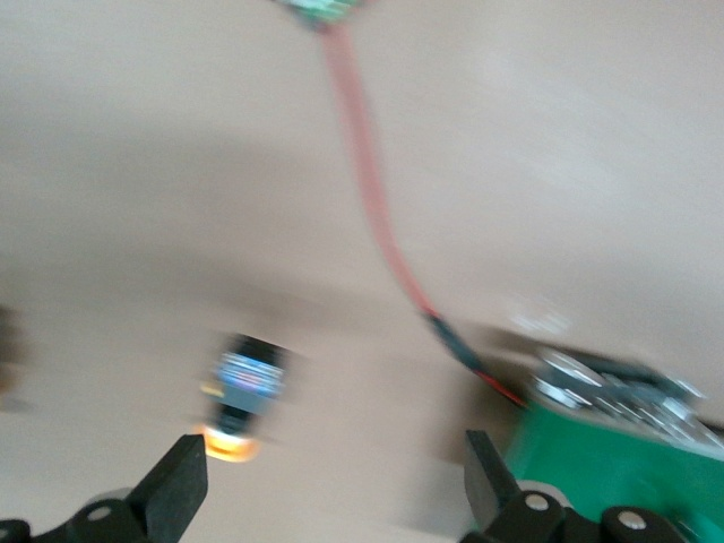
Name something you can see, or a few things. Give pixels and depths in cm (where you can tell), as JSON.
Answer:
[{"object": "yellow button", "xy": [230, 446], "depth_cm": 29.6}, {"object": "red wire", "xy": [368, 191]}]

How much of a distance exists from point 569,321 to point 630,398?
0.211 ft

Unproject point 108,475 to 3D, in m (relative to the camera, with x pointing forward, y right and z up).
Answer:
(0.334, -0.198, -0.153)

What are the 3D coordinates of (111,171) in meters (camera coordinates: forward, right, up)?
(0.268, -0.157, 0.065)

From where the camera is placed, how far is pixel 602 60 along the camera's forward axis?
0.856 feet

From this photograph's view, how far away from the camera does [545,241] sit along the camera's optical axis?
0.961ft

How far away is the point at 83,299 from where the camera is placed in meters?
0.29

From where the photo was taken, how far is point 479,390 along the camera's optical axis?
32.4cm

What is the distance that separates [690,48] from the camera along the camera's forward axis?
261 millimetres

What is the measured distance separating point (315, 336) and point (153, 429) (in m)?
0.14

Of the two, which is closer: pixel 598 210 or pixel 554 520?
pixel 554 520

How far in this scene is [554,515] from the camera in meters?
0.10

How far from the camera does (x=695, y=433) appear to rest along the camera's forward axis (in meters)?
0.28

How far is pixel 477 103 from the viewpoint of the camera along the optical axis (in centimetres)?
26.5

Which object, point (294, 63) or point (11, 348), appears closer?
point (294, 63)

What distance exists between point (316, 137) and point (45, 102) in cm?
15.9

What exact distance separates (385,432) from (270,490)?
0.10m

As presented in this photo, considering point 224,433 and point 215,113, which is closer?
point 215,113
